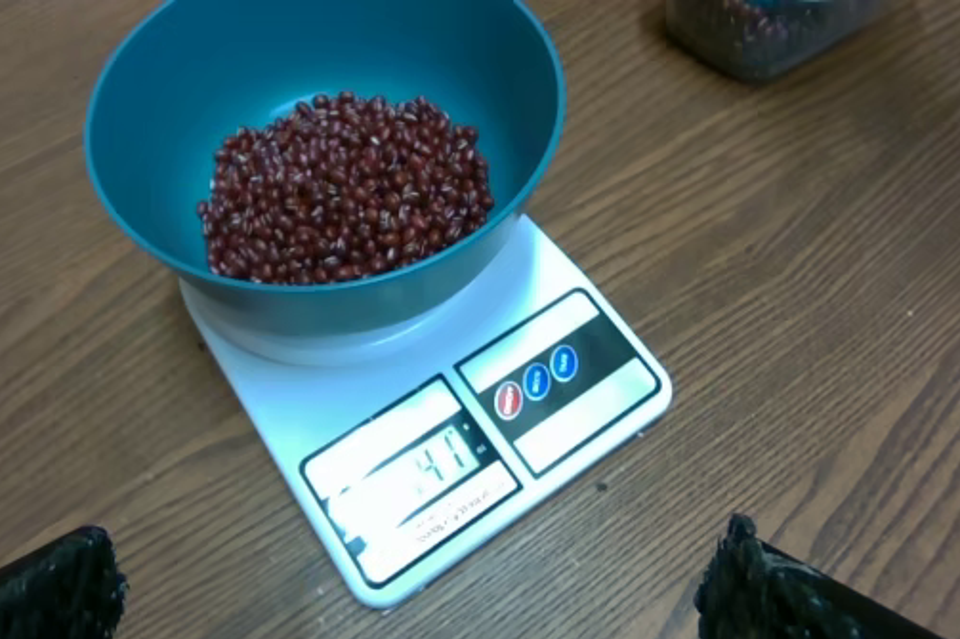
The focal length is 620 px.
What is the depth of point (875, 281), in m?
0.292
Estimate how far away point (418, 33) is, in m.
0.270
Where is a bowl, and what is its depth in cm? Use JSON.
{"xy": [216, 65], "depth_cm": 26.4}
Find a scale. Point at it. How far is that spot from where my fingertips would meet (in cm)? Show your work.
Where the fingertips would meet: at (417, 564), depth ≈ 9.5 cm
Scale: at (432, 418), depth ≈ 24.6 cm
Forward = object depth − fingertip depth = 24.6 − 9.5 = 15.1 cm
Right of the fingertips ≈ 0.4 cm
Down from the fingertips ≈ -0.5 cm
Total distance = √(forward² + right² + down²) = √(15.1² + 0.4² + (-0.5)²) = 15.1 cm
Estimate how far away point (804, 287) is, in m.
0.291
